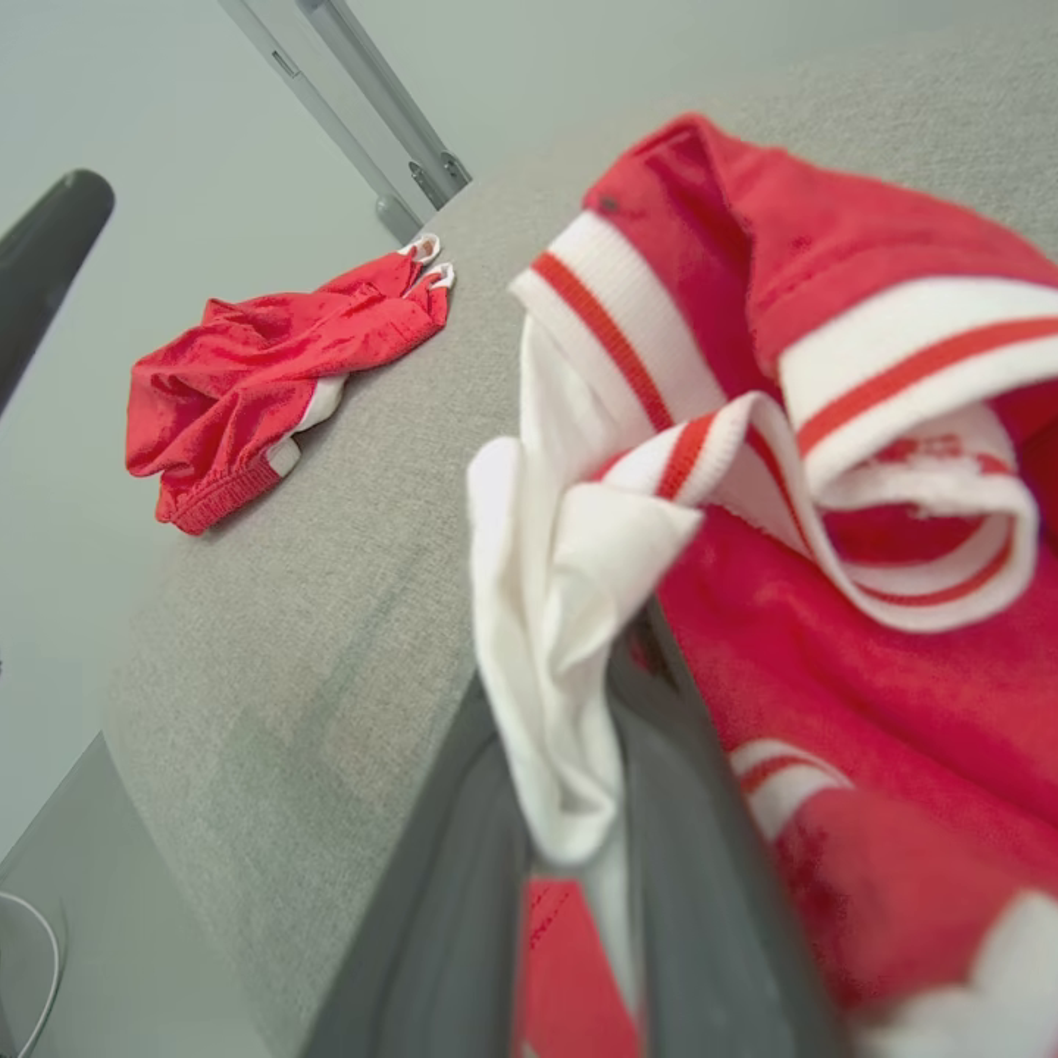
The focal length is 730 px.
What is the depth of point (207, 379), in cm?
40.2
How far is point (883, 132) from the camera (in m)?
0.289
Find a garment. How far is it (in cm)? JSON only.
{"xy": [235, 387], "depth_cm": 41.4}
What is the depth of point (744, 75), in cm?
41.3
